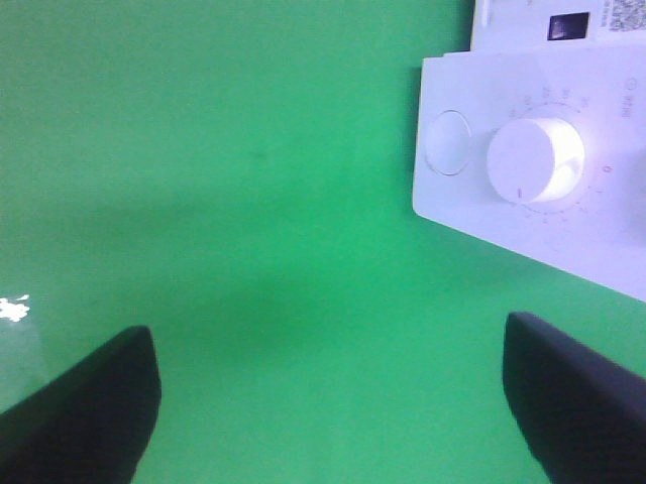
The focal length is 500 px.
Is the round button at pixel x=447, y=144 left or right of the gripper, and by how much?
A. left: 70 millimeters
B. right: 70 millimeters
B. right: 70 millimeters
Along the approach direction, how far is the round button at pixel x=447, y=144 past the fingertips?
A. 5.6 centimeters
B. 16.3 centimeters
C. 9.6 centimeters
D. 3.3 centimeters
B. 16.3 centimeters
